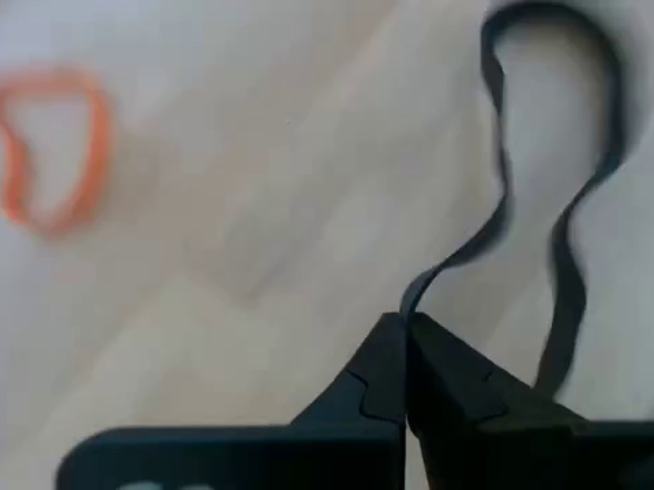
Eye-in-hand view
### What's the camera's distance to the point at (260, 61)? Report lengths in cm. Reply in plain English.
In this image, the depth of the point at (260, 61) is roughly 15.6 centimetres.

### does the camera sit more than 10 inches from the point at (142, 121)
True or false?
False.

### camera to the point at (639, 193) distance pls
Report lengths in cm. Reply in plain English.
In this image, the depth of the point at (639, 193) is roughly 12.6 centimetres.

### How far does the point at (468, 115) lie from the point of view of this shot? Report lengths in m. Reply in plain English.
Measured from the camera, the point at (468, 115) is 0.140 metres away.

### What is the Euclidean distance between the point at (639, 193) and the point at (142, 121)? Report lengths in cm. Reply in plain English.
The Euclidean distance from the point at (639, 193) to the point at (142, 121) measures 16.3 centimetres.

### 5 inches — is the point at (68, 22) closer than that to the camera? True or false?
False.

